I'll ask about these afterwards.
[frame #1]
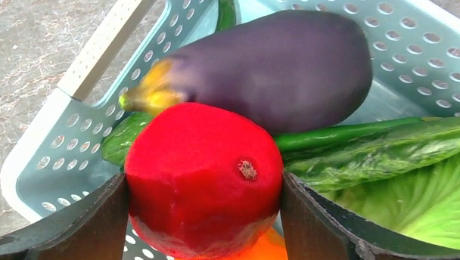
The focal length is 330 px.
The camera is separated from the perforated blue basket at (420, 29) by 0.19 meters.
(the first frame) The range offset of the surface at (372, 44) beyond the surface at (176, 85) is 0.05 meters.
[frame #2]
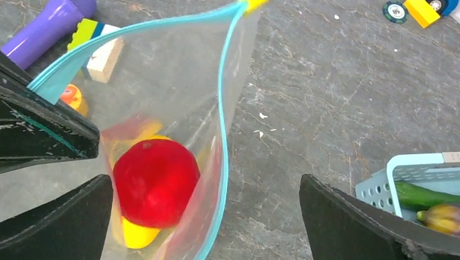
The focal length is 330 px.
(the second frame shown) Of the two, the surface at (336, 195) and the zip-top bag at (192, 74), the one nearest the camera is the surface at (336, 195).
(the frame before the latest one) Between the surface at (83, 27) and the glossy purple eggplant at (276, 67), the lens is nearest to the glossy purple eggplant at (276, 67).
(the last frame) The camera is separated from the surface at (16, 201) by 0.34 meters.
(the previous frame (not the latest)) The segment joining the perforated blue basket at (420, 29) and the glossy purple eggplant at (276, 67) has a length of 0.08 meters.
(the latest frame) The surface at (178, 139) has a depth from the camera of 0.39 meters.
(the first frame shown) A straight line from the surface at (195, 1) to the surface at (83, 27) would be 0.10 meters long.
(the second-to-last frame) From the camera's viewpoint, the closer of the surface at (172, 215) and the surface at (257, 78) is the surface at (172, 215).
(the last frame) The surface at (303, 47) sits 0.47 meters from the camera.
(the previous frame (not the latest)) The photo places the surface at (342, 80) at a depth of 0.19 meters.
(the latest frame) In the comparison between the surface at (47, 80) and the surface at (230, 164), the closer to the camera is the surface at (47, 80).
